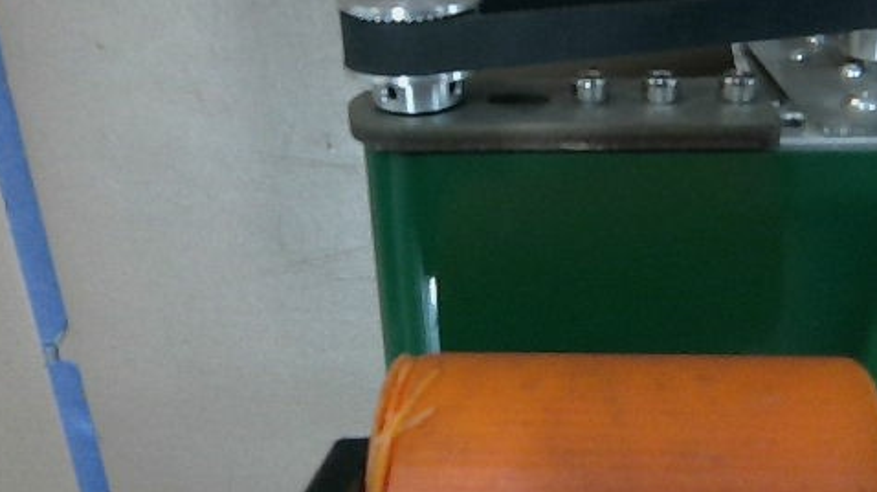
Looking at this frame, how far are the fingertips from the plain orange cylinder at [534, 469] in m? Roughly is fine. Roughly 0.03 meters.
